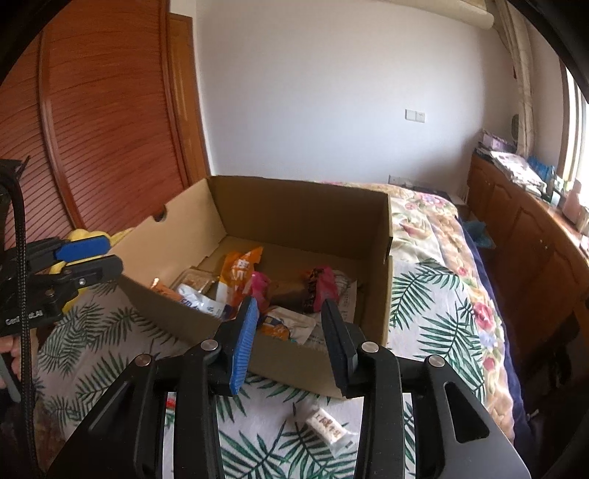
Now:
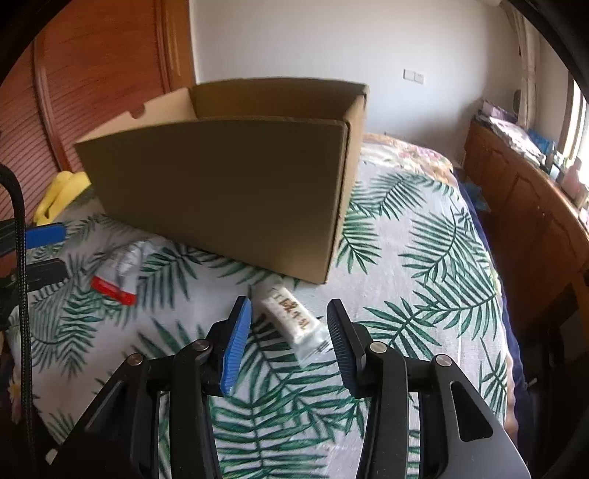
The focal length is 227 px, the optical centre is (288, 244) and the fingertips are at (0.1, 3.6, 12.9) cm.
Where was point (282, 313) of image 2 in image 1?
[321, 428]
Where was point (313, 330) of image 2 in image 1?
[343, 436]
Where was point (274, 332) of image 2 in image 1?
[314, 436]
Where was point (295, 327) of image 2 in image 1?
[331, 437]
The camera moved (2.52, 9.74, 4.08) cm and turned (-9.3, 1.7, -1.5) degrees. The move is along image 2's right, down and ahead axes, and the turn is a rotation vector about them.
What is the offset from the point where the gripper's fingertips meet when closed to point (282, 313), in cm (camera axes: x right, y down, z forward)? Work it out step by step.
Same point in image 1: (321, 428)
Lens distortion: too large to triangulate
Depth: about 14.2 cm
Right of the camera = (x - centre x) * depth / focal length = (282 - 288) * 14.2 / 227 = -0.4 cm
Down from the camera = (y - centre y) * depth / focal length = (313 - 244) * 14.2 / 227 = 4.3 cm
From the fingertips = (right, down, depth) - fingertips = (-0.4, 4.3, 14.2) - (0.1, 3.6, 12.9) = (-0.5, 0.7, 1.3) cm
Would closing now pinch that exact spot? maybe
